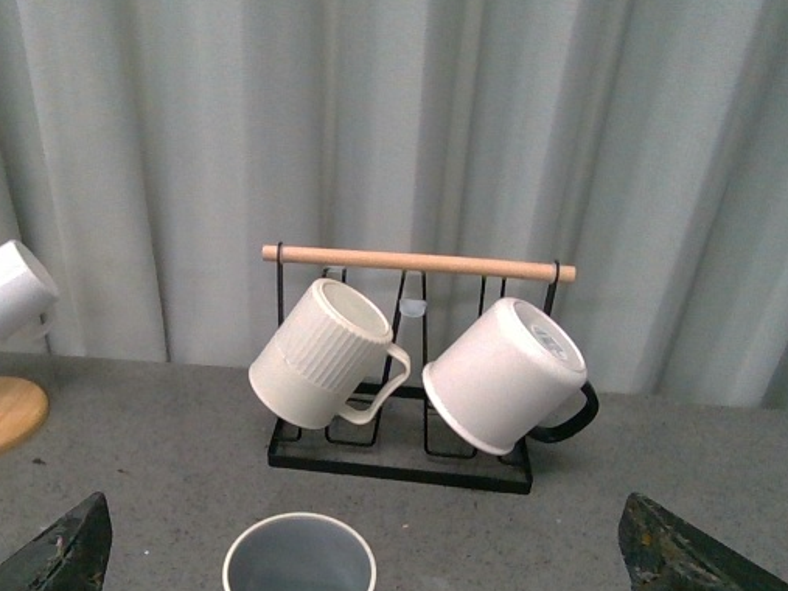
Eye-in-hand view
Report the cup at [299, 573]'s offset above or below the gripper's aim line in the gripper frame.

The gripper should go 233 mm down.

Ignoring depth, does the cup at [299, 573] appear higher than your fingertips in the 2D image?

No.

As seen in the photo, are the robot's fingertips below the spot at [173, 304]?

Yes.

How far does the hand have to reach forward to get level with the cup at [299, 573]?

Something like 195 mm.

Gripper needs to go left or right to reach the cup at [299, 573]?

Easy: left.

